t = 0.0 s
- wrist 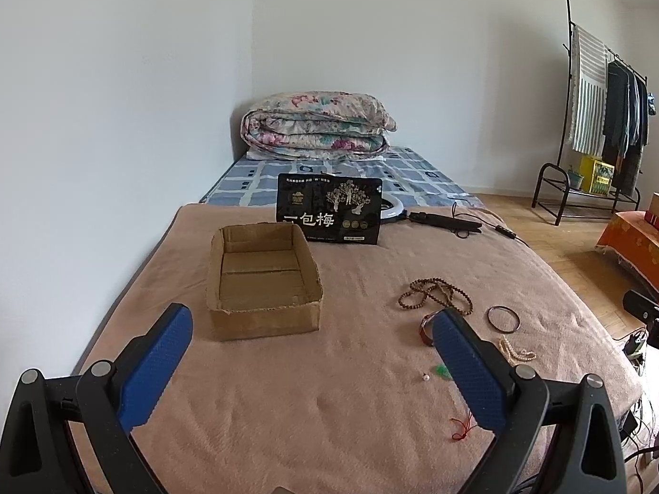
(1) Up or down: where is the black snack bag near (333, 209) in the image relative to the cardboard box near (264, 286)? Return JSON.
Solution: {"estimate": "up"}
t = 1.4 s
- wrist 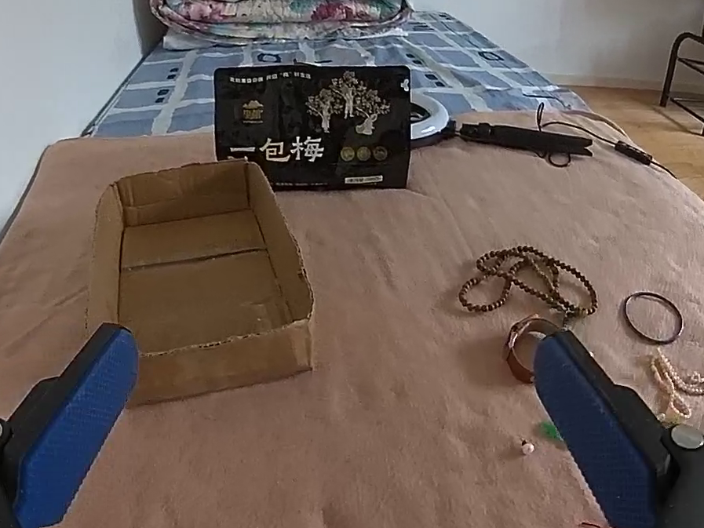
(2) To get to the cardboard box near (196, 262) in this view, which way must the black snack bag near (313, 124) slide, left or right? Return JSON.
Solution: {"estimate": "left"}
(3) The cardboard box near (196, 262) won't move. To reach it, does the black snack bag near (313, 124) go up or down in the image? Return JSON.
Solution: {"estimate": "down"}
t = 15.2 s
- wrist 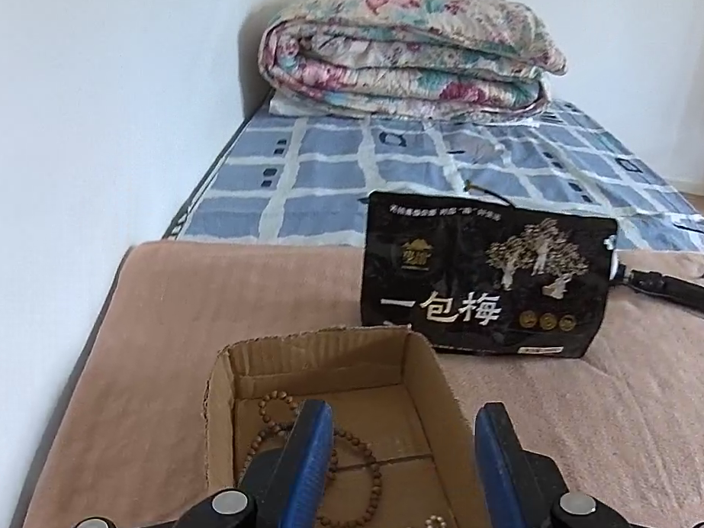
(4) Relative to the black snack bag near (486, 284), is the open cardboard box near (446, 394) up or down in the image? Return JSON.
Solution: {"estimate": "down"}
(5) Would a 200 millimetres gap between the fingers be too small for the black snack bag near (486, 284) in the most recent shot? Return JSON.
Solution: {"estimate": false}
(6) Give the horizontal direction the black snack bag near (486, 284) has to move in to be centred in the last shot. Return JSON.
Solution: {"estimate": "left"}
